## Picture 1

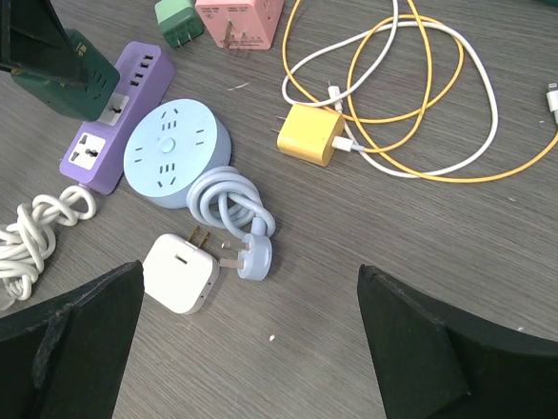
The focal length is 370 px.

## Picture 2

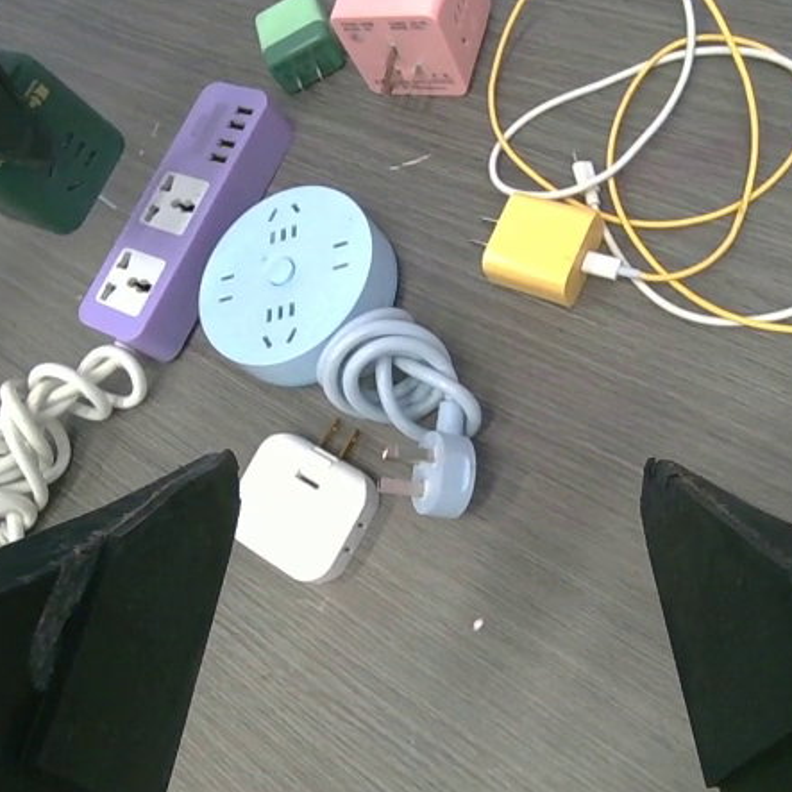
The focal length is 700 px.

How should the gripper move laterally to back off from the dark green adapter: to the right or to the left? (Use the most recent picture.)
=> right
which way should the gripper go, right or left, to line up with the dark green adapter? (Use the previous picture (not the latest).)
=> left
